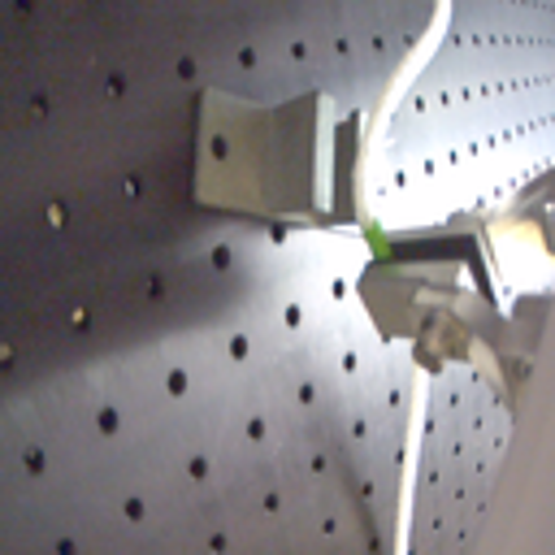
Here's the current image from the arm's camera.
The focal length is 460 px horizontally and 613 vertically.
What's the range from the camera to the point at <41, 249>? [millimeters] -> Around 117 mm.
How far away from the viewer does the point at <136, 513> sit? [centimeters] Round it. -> Roughly 14 cm from the viewpoint.
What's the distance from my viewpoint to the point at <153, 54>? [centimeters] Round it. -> 13 cm, roughly.
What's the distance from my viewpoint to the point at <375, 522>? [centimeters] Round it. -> Maybe 20 cm.
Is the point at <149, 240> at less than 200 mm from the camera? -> Yes
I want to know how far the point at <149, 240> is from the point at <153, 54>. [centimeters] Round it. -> 4 cm
